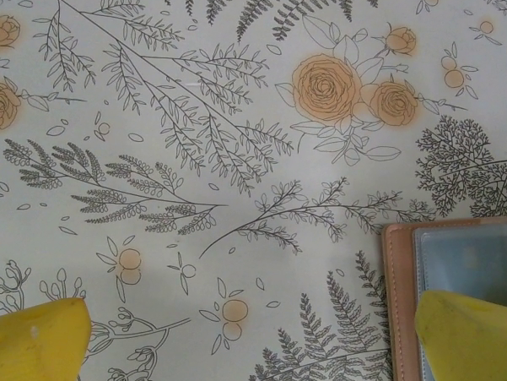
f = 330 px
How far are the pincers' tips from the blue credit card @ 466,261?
About 138 millimetres
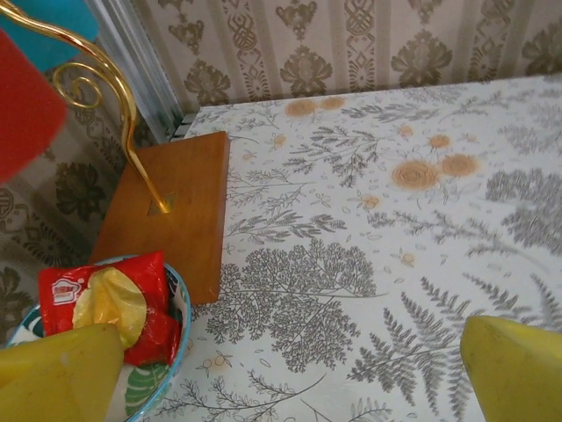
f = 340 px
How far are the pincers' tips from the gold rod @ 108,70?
About 228 millimetres
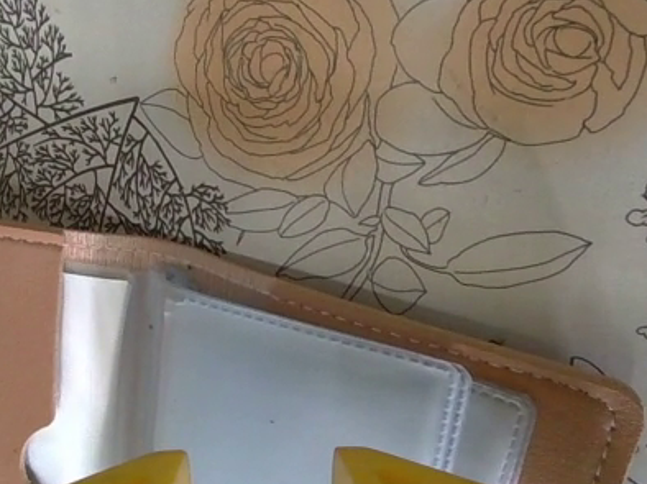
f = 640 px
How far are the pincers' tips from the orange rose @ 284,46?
About 68 millimetres
